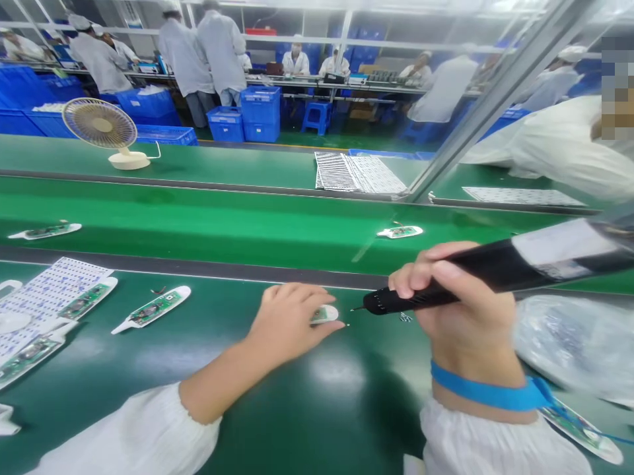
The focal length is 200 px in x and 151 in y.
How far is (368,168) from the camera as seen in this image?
77.0 cm

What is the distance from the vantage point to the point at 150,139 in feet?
5.157

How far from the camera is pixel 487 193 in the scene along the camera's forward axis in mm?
746

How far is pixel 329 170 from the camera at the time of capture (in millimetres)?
698

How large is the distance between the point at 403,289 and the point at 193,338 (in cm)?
30.8

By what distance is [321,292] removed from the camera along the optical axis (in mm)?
308

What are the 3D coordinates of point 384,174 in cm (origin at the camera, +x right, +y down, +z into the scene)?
(22.8, -29.2, 74.8)

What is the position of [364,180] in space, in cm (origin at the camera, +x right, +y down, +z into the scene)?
(14.7, -24.7, 68.9)

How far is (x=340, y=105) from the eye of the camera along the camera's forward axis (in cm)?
350.1

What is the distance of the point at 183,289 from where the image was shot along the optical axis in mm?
316

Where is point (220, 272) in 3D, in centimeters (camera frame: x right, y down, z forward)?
(-17.9, 8.7, 35.5)

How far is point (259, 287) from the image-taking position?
1.170ft

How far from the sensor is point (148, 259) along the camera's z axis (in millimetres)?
355
